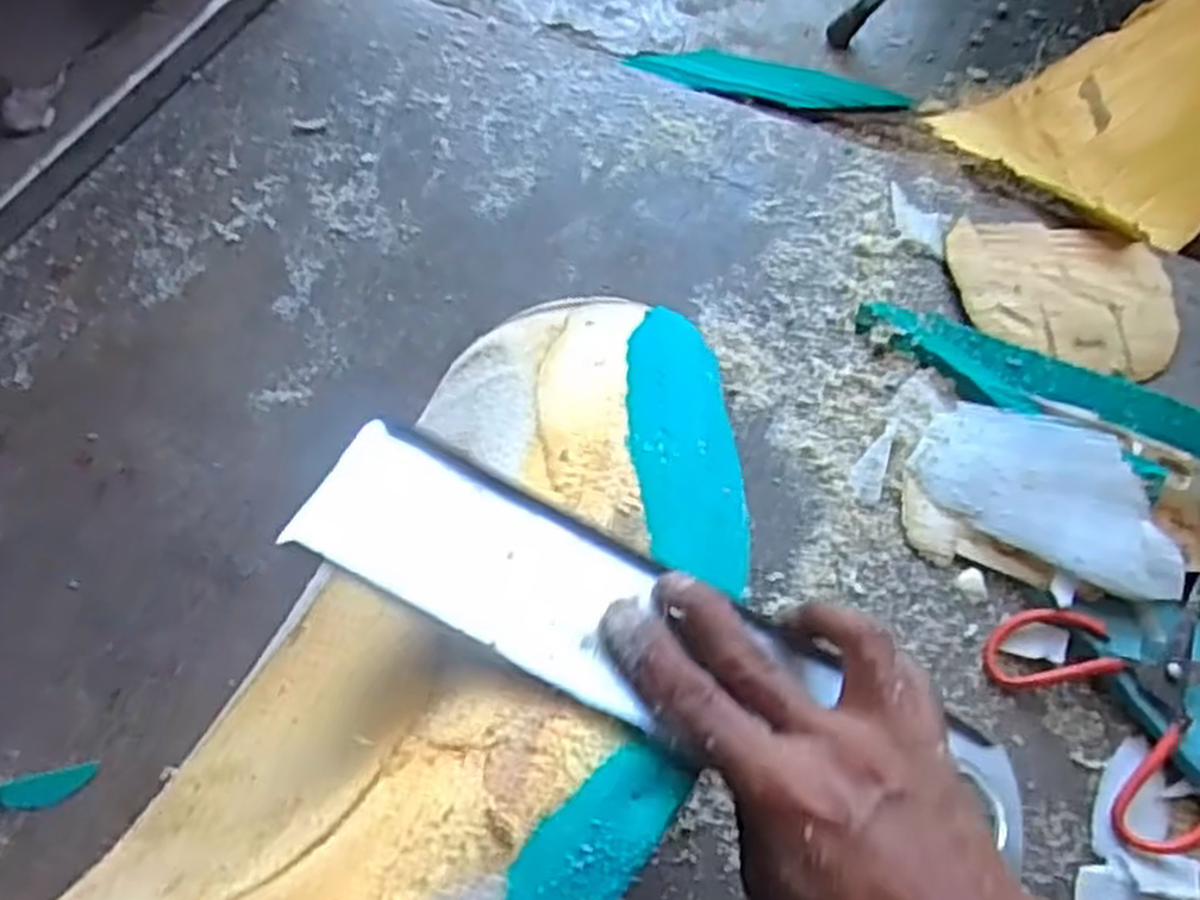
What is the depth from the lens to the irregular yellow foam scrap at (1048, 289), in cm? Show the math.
Opposite edges: (945, 261), (1179, 321)
Physical size across the view ≈ 19.8 cm
Size in pixels = √((1179 - 945)² + (321 - 261)²) = 242 px
Focal length ≈ 940 px
Depth = focal length × physical size / size in pixels = 940 × 19.8 / 242 = 76.9 cm
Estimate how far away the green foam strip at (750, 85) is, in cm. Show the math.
Opposite edges: (634, 54), (908, 108)
Physical size across the view ≈ 33.0 cm
Size in pixels = √((908 - 634)² + (108 - 54)²) = 279 px
Depth = focal length × physical size / size in pixels = 940 × 33.0 / 279 = 111.2 cm
